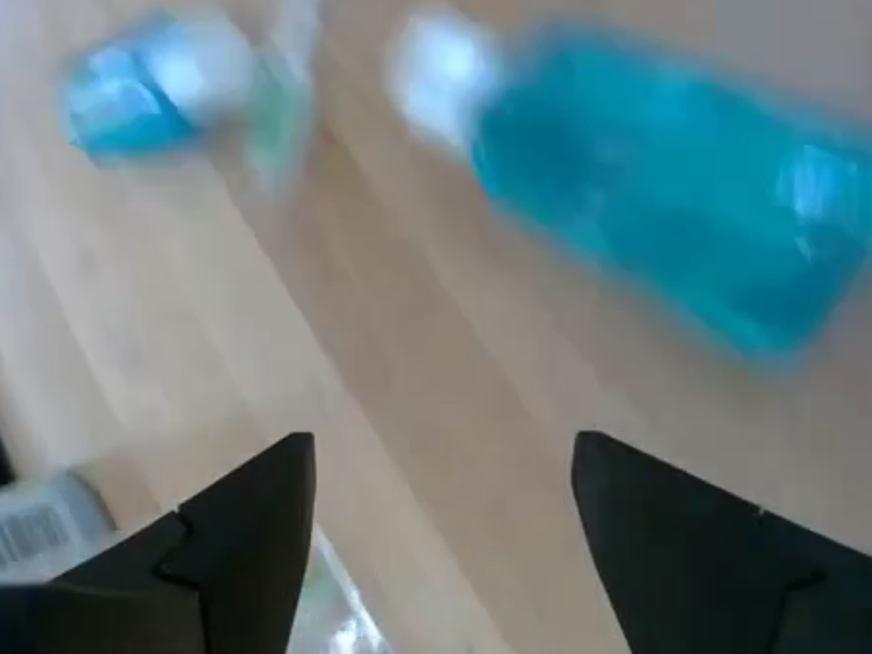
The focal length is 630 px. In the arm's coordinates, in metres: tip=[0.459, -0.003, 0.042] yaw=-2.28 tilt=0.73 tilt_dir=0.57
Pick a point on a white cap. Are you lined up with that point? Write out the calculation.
White cap: pixel (444, 78)
Where the gripper would land, going straight down: (551, 405)
Offset right in the image ≈ -0.026 m
Offset up in the image ≈ 0.074 m
Image right, in the arm's axes = (cos(yaw), sin(yaw)) = (cos(-2.28), sin(-2.28)) = (-0.651, -0.759)
Image up, in the arm's axes = (-sin(yaw), cos(yaw)) = (0.759, -0.651)
Move = offset right × image right + offset up × image up = -0.026 × (-0.651, -0.759) + 0.074 × (0.759, -0.651) = (0.073, -0.028) m
Goal = tip + move = (0.459, -0.003) + (0.073, -0.028) = (0.532, -0.031) m
Distance to move = √(0.073² + (-0.028)²) = 0.078 m
Lined up (within 0.02 m)? 0.078 ≥ 0.02, so no
